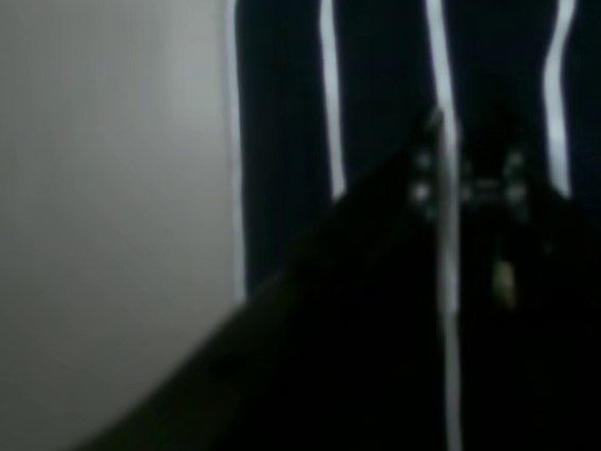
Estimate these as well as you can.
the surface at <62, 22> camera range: 17.0 cm.
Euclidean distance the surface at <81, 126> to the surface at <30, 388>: 7.4 cm.
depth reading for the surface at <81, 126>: 16.7 cm.
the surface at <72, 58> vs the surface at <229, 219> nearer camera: The surface at <229, 219>.
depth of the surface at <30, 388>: 18.6 cm.
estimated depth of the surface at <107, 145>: 16.2 cm.
